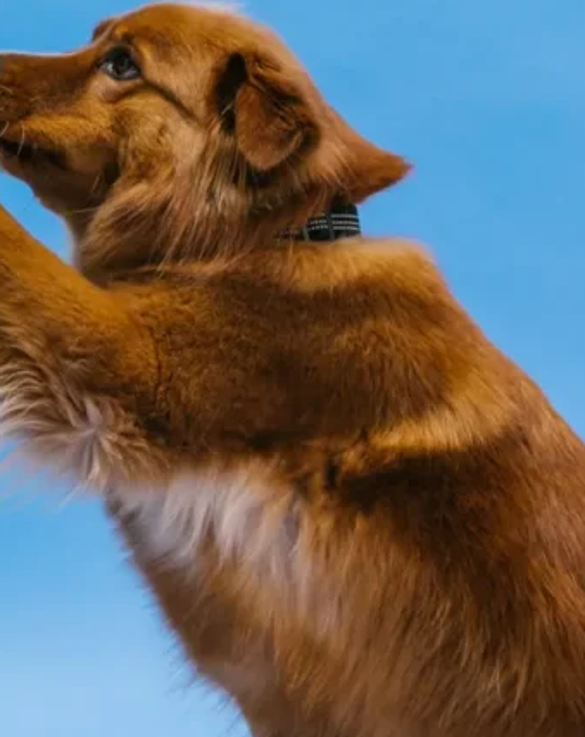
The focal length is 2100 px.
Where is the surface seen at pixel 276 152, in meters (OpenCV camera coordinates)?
(-0.03, -0.36, 3.47)

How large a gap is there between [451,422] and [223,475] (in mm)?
389

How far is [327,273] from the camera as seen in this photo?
3506 mm

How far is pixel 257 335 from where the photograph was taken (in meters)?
3.44

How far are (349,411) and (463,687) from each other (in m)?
0.49

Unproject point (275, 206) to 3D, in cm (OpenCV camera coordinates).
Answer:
(-3, -27, 352)

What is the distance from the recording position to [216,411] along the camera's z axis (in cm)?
342

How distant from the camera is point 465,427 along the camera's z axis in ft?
11.6

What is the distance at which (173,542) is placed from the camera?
3506 mm

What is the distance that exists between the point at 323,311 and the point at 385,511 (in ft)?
1.13

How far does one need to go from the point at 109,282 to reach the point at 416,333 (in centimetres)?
53

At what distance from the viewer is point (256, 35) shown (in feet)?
12.0

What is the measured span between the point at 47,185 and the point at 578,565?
3.62 feet

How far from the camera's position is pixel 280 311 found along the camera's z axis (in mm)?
3455

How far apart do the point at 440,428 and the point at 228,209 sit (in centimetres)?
50

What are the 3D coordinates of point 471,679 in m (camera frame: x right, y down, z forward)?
(0.29, 0.51, 3.53)

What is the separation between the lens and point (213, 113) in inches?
140

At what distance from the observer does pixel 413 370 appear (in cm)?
350
